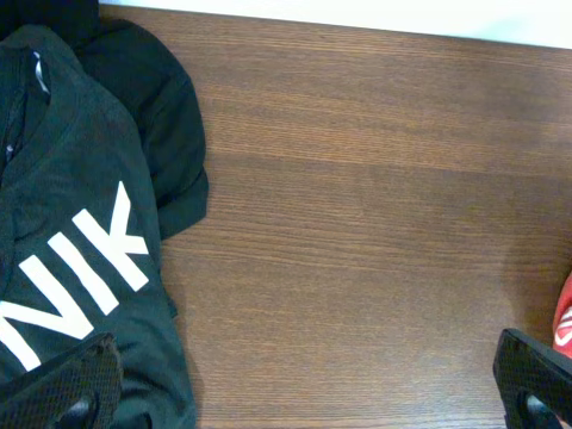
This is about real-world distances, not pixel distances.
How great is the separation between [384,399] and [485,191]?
229 mm

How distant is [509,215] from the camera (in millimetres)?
380

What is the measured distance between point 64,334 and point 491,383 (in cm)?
38.9

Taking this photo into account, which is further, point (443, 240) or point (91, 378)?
point (443, 240)

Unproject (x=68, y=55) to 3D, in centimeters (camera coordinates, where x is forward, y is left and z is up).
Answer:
(36.9, 20.1, 14.7)

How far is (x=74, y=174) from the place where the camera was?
35.4cm

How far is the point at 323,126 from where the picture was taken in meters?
0.39

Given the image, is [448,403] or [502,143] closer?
[448,403]

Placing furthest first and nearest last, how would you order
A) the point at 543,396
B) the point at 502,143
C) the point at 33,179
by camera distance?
the point at 502,143, the point at 33,179, the point at 543,396

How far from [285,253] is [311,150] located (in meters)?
0.11

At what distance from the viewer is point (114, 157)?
35.9cm

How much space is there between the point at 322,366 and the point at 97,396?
0.30m

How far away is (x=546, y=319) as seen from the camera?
1.196 ft

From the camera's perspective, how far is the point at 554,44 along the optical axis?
0.41m

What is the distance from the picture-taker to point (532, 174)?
38.7cm

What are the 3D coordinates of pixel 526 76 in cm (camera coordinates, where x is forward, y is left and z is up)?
(40.3, -26.2, 15.0)

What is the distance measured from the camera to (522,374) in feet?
0.26

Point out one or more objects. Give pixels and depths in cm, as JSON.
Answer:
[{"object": "dark green shirt", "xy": [36, 238], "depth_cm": 34.8}]
